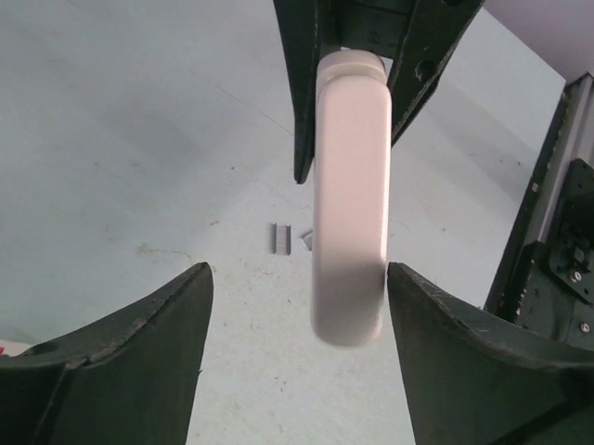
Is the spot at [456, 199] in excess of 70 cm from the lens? No.
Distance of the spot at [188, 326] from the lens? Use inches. The camera is 4.6 in from the spot at [188, 326].
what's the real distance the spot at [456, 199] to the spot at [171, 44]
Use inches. Roughly 12.7 in in a straight line.
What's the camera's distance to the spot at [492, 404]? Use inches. About 2.6 in.
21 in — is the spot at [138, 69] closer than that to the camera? Yes.
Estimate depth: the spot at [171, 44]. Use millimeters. 370 mm from the camera.
